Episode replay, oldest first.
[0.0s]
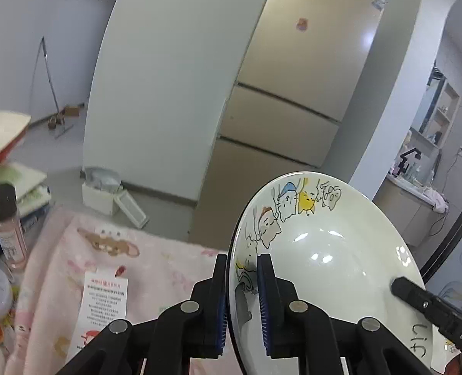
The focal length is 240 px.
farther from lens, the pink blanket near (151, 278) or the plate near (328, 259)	the pink blanket
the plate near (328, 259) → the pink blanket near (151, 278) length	0.21 m
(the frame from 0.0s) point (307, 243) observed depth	0.17 m
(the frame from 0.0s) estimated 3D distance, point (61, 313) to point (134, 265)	0.12 m
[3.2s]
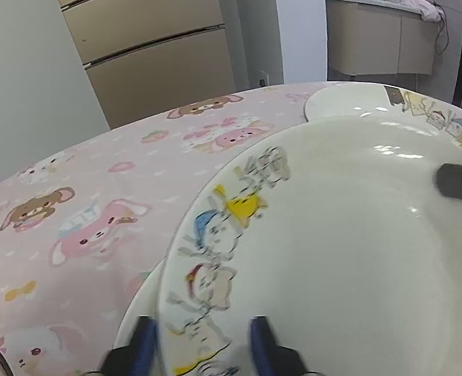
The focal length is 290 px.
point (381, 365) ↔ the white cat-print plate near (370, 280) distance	0.05 m
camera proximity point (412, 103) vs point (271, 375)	point (271, 375)
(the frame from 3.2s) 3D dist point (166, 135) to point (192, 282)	0.22 m
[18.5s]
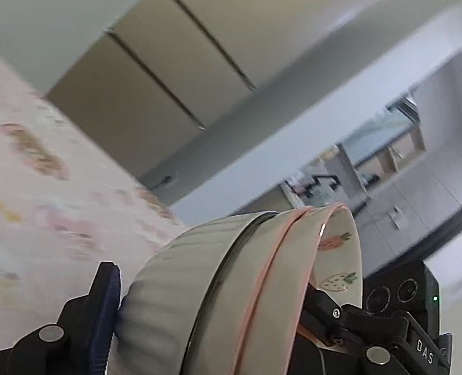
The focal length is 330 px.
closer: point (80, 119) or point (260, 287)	point (260, 287)
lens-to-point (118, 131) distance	1.21 m
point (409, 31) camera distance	1.27 m
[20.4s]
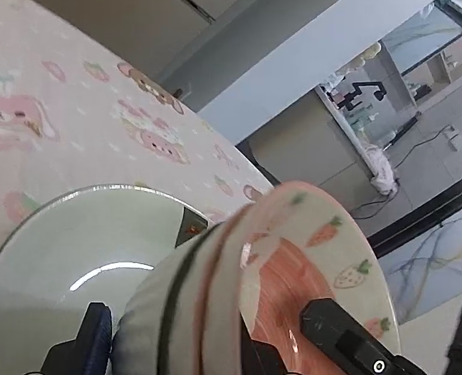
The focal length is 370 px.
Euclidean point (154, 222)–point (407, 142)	2.24 m
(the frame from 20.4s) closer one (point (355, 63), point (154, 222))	point (154, 222)
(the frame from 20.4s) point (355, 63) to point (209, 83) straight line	0.61 m
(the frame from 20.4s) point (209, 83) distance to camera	1.46 m
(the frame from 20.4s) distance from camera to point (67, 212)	0.15 m
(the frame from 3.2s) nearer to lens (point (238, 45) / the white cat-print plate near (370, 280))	the white cat-print plate near (370, 280)
